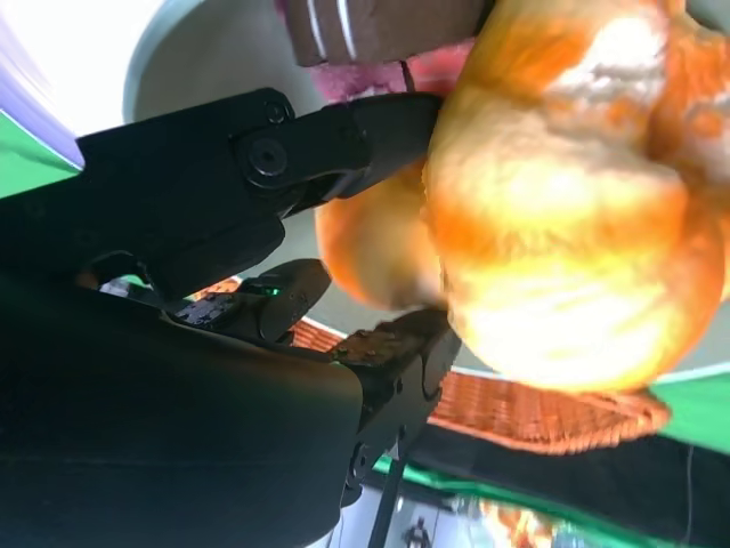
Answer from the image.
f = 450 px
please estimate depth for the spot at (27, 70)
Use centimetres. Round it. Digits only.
24
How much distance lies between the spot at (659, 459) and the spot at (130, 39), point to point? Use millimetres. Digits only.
907
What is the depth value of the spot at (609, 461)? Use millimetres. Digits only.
740
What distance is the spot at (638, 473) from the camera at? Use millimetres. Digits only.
732
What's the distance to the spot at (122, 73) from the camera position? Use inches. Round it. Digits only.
9
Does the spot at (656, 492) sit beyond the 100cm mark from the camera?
No
